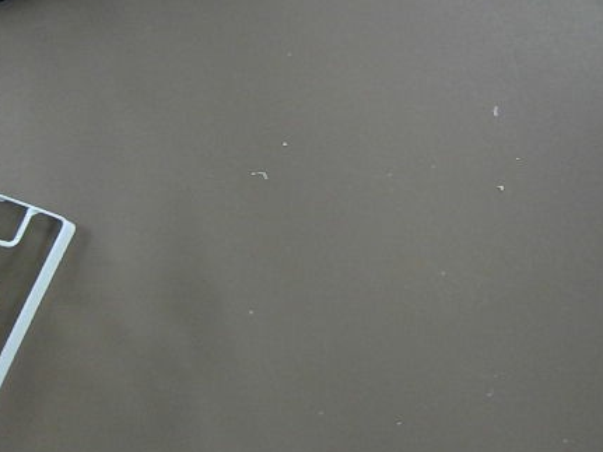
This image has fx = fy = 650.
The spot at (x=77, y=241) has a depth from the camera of 44.9 centimeters.
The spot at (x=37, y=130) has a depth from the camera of 47.1 centimeters.
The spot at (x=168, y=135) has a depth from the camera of 46.1 centimeters.
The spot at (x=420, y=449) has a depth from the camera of 39.5 centimeters.
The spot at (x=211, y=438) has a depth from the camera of 40.9 centimeters.
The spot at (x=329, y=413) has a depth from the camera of 40.6 centimeters.
